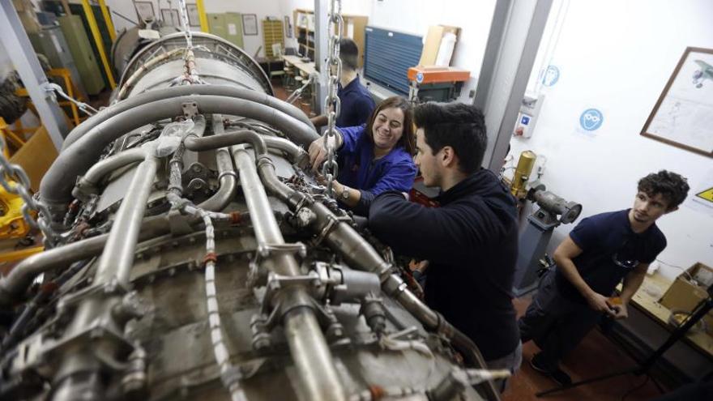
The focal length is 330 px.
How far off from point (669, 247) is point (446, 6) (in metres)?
3.29

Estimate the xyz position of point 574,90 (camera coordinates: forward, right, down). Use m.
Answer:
(2.80, 1.86, -0.94)

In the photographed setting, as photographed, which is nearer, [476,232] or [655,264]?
[476,232]

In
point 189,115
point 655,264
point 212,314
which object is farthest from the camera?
point 655,264

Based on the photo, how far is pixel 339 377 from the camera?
48cm

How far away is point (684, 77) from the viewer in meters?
2.19

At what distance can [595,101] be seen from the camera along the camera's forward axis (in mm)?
2680

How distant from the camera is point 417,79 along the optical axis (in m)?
3.24

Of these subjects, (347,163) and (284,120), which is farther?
(347,163)

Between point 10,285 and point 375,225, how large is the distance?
89cm

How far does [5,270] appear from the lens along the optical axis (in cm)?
303

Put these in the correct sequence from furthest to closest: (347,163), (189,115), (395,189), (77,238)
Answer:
(347,163), (395,189), (189,115), (77,238)

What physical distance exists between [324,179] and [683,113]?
8.39 feet

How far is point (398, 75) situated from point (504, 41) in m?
2.98

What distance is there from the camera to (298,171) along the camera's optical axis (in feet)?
4.37

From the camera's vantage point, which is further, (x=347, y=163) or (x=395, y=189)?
(x=347, y=163)

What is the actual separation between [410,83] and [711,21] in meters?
2.31

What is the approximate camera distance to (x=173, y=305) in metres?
0.70

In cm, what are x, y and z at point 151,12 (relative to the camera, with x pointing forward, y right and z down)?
(723, -451, -413)

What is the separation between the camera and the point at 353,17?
529cm

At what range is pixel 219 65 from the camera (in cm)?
206

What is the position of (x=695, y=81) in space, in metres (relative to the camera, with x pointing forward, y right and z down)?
(2.15, 2.21, -0.78)

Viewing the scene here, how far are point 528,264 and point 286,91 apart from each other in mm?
6536
